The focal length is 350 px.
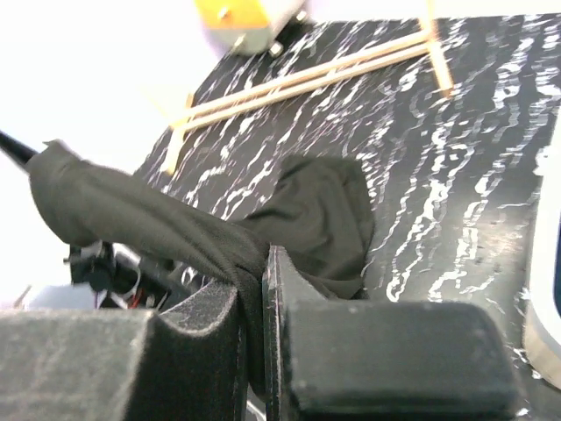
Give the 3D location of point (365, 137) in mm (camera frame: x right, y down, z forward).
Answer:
(150, -136, 610)

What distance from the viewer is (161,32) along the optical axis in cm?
85.7

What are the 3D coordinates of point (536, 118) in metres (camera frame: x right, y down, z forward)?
(0.369, -0.137, 0.494)

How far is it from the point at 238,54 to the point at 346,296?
759mm

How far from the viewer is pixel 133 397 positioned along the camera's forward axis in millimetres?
33

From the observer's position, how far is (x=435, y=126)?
0.560m

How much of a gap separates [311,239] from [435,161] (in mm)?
224

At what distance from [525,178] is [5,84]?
3.023ft

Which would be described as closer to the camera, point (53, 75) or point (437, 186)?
point (437, 186)

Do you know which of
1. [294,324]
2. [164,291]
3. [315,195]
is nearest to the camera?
[294,324]

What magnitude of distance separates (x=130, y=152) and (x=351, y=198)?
0.634 metres

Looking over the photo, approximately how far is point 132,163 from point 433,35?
2.473 ft

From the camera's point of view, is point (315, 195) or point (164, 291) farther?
point (164, 291)

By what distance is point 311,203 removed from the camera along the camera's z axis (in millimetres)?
572

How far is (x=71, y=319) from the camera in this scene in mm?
33

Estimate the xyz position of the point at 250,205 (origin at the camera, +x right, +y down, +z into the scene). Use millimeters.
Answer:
(-58, -15, 646)

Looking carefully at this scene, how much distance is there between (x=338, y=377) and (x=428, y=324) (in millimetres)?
10

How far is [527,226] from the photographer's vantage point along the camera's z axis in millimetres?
428

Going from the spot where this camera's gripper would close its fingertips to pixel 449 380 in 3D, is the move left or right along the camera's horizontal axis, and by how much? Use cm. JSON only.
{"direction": "right", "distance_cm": 2.3}

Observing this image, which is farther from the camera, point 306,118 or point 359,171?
point 306,118

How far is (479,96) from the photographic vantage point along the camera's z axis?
1.814 feet

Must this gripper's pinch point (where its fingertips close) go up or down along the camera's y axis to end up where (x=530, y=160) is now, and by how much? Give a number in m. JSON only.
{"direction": "up", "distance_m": 0.089}

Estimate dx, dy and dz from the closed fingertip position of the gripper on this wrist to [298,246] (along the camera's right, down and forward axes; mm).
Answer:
(35, 33, 383)

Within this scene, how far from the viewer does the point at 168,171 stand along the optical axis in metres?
0.795

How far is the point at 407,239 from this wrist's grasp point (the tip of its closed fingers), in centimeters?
38.5

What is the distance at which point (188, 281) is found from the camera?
623 millimetres

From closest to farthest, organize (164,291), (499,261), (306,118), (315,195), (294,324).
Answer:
(294,324) < (499,261) < (315,195) < (164,291) < (306,118)
